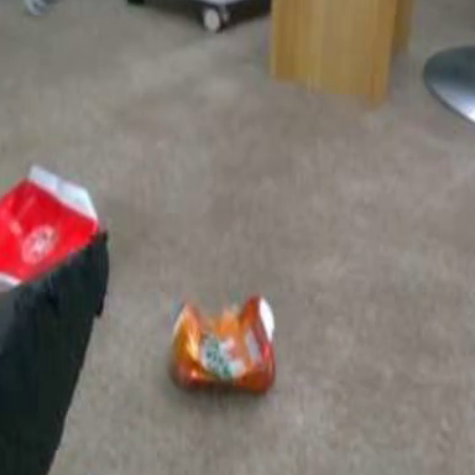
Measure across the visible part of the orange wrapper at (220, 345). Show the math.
True span ~ 8.9 cm
Opposite edges: (171, 345), (273, 345)
Apparent span = 273 - 171 = 102 px
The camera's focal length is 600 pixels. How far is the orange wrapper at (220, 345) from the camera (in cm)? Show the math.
Depth = focal length * true span / apparent span = 600 * 8.9 / 102 = 52.4 cm
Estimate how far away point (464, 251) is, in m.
0.768
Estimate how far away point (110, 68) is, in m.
1.130
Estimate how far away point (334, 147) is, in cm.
95.8
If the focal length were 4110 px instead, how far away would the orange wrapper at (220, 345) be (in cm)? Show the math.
Depth = focal length * true span / apparent span = 4110 * 8.9 / 102 = 358.6 cm
